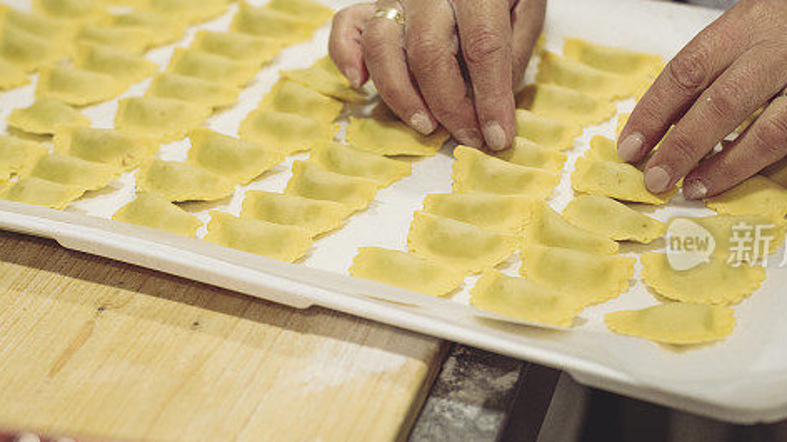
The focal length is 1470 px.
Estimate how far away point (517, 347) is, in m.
0.792
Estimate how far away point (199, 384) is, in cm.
81.4
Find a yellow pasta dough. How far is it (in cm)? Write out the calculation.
Location: (674, 322)
Endpoints: (606, 322), (732, 324)
Size in the image = sqrt((732 - 606)^2 + (324 - 322)^2) = 126 px
Real size: about 7.0 cm
Distance from the camera = focal length * real size / size in the image = 1470 * 7.0 / 126 = 81.7 cm
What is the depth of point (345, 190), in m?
0.937
